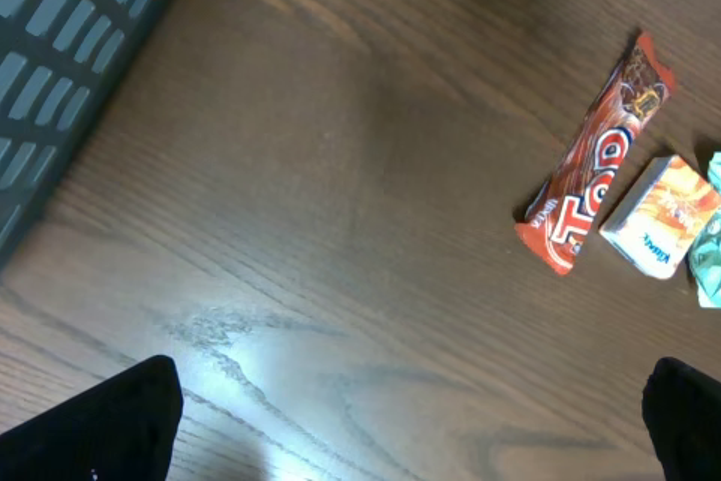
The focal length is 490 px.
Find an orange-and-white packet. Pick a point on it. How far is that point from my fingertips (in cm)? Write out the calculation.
Where the fingertips would meet: at (406, 384), depth ≈ 9.5 cm
Orange-and-white packet: at (562, 212), depth ≈ 32.9 cm
Ahead = object depth - fingertip depth = 32.9 - 9.5 = 23.4 cm
Right of the fingertips ≈ 10.3 cm
Down from the fingertips ≈ -3.4 cm
Total distance = √(ahead² + right² + down²) = √(23.4² + 10.3² + (-3.4)²) = 25.8 cm
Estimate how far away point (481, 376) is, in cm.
34.6
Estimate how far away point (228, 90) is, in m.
0.32
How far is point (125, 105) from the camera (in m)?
0.31
